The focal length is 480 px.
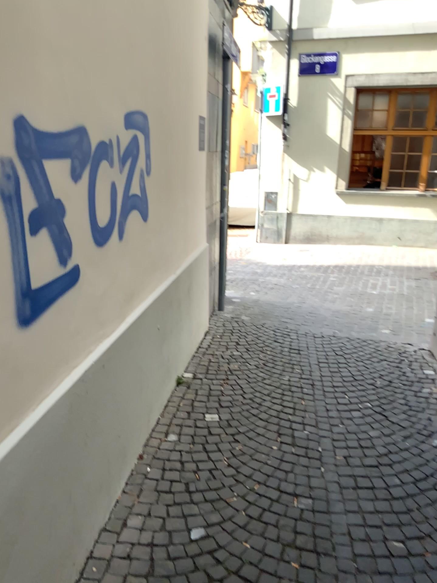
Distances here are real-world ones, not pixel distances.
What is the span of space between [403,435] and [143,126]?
91.9 inches

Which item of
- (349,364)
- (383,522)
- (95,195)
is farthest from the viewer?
(349,364)

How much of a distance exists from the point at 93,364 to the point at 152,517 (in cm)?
73

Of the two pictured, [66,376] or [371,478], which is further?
[371,478]

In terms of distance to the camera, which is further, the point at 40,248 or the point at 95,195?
the point at 95,195

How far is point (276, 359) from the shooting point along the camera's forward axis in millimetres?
4005

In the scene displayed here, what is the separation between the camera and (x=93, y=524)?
211cm

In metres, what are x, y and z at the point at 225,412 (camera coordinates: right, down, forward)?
(0.05, 0.77, 3.10)

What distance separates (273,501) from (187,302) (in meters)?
2.08

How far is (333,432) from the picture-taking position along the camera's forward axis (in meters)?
2.92

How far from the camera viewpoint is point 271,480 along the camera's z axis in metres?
2.46

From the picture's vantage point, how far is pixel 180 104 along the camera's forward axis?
3.71 meters

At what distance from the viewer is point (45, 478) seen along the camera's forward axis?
1.63 meters

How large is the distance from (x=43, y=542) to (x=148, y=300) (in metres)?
1.44

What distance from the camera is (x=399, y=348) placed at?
4.25m

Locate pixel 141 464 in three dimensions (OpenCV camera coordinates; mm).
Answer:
(-395, 886, 2489)

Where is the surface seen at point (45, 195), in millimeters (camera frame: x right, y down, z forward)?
(-565, -313, 1576)

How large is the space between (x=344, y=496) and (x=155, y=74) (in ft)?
8.47

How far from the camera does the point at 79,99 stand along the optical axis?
182 centimetres

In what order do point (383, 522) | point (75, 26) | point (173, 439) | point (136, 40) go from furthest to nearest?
point (173, 439) > point (136, 40) > point (383, 522) > point (75, 26)

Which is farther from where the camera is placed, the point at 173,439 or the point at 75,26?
the point at 173,439

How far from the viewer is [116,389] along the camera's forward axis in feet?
7.93

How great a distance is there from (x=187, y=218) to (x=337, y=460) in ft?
7.93
